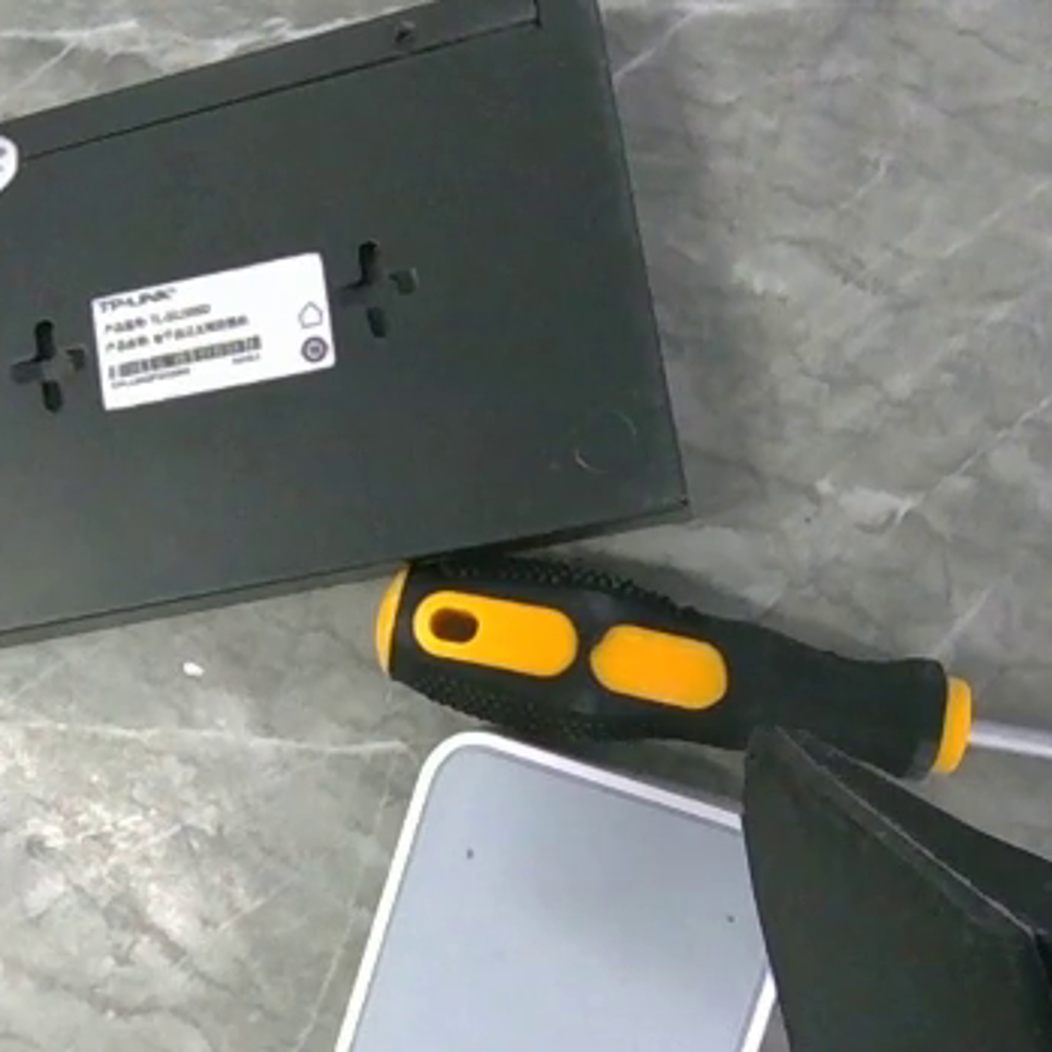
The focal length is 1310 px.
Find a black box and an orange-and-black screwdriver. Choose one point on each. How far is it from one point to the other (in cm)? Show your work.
Black box: pixel (245, 330), depth ≈ 24.1 cm
Orange-and-black screwdriver: pixel (529, 640), depth ≈ 22.4 cm
Difference in the image plane ≈ 7.6 cm
Depth difference = 24.1 − 22.4 = 1.7 cm
Distance = √(difference in the image plane² + depth difference²) = √(7.6² + 1.7²) = 7.8 cm
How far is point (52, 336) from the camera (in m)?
0.25
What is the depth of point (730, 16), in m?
0.25
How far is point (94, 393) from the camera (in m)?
0.25
